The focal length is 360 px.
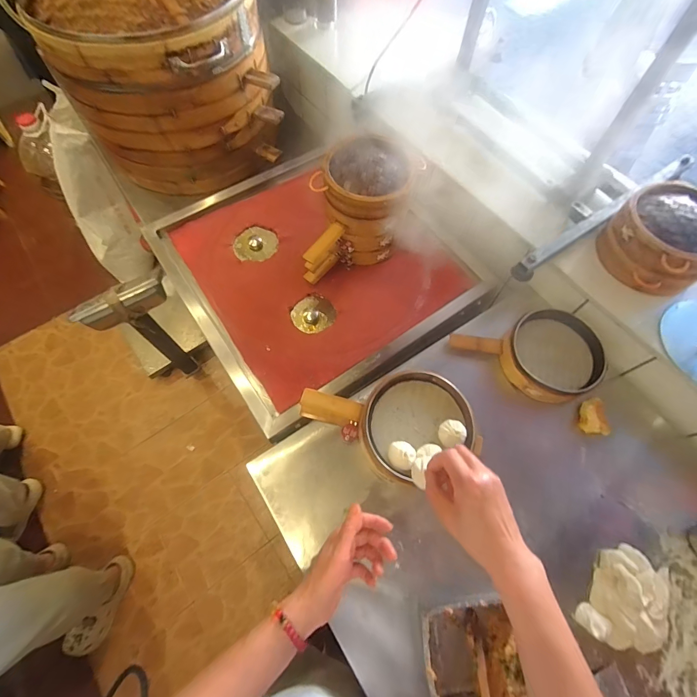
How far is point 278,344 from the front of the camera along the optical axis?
775 millimetres

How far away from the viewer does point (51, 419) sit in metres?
1.43

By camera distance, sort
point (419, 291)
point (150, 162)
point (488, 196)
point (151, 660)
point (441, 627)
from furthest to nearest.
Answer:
point (151, 660), point (150, 162), point (419, 291), point (488, 196), point (441, 627)

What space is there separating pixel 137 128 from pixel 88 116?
0.14 metres

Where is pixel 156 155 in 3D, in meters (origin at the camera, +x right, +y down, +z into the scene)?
(-0.509, -0.513, 0.952)

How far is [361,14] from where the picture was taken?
1004 mm

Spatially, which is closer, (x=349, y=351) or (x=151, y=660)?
(x=349, y=351)

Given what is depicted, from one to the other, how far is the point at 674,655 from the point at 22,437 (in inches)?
75.58

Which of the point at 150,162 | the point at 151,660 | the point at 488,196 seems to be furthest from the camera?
the point at 151,660

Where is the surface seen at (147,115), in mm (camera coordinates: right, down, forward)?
(-475, -550, 847)

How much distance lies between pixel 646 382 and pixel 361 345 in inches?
21.75

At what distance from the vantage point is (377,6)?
3.193ft

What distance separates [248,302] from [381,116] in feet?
1.68

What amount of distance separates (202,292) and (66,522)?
1.08m

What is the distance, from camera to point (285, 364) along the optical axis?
0.75 meters

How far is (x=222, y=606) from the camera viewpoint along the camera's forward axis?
120.6 centimetres

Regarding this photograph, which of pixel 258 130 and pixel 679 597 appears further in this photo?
pixel 258 130

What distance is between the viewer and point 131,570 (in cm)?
121.4

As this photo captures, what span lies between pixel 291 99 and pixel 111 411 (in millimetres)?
1357

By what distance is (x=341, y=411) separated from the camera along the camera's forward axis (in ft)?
2.03

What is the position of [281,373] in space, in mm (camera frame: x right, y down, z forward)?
(-137, 50, 743)

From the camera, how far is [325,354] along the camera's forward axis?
75.8 centimetres
